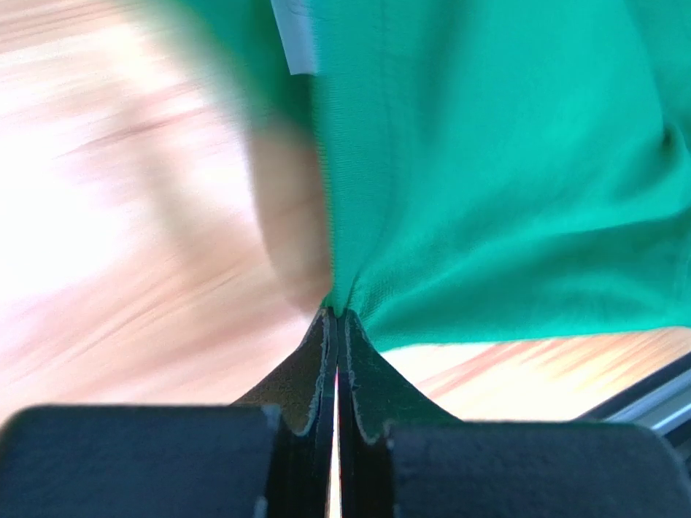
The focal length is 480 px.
Depth to the point at (673,84), please. I need it in mm.
Answer: roughly 199 millimeters
Depth of the point at (376,105) from the viewer? I need it in mm.
Answer: roughly 158 millimeters
I need to know if the point at (349,141) is closer than 290 millimeters to the camera. Write 1 for yes and 0 for no.
Answer: 1
Estimate depth: the point at (338,125). I need it in mm.
Answer: roughly 156 millimeters
Where along the depth axis is the point at (543,55), counting from the camera? I need it in mm.
Answer: roughly 169 millimeters
Tell me which of the point at (668,292) and the point at (376,171) is more distant from the lens.
Answer: the point at (668,292)
What's the distance between the point at (668,292) and the point at (376,105)? I need it in mm.
Answer: roughly 170 millimeters
